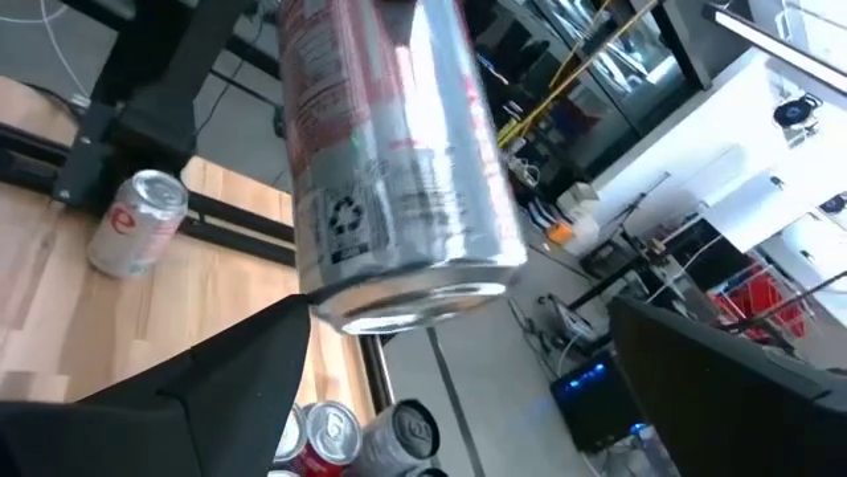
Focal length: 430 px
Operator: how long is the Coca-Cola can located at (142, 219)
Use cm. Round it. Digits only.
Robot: 13
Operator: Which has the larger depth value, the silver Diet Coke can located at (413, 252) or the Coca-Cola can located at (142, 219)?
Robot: Coca-Cola can
